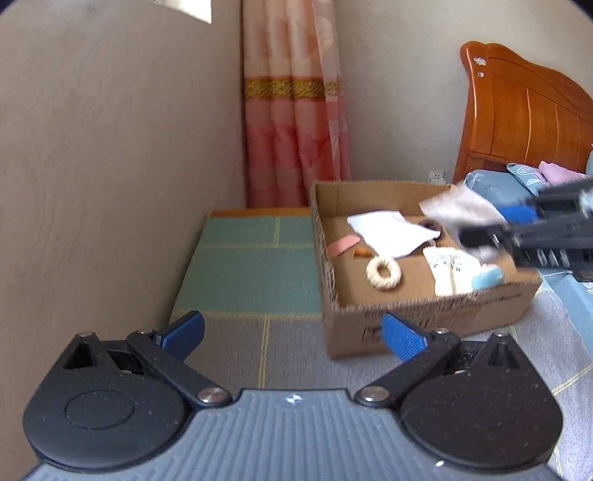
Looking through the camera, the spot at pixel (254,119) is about 28.4in away.
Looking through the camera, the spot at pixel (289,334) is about 10.9in away.
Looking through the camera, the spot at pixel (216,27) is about 16.1in away.
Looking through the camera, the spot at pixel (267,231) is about 16.6in away.
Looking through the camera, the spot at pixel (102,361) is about 2.6in away.
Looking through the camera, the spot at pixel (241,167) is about 30.1in away.
